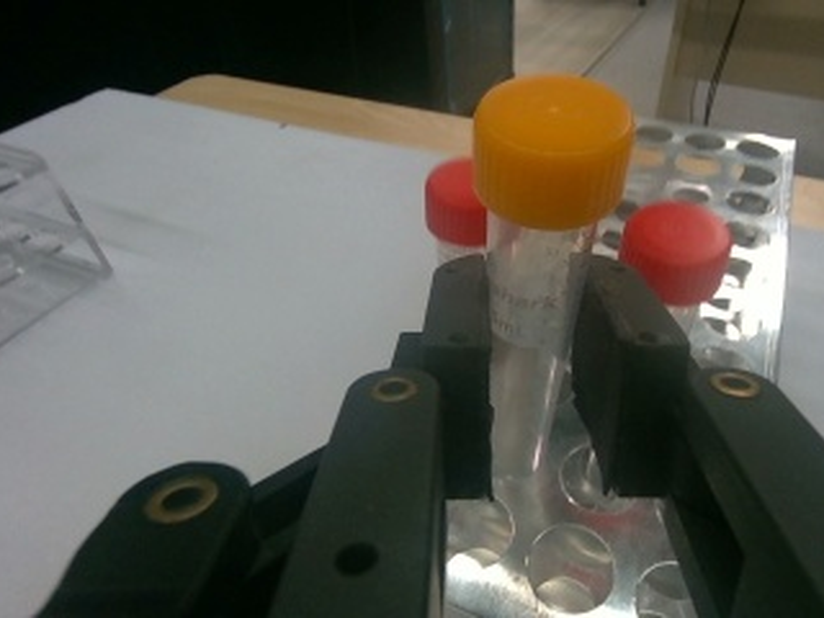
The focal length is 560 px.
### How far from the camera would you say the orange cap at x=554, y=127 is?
roughly 6.4 cm

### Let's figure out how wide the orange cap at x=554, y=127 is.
roughly 1.8 cm

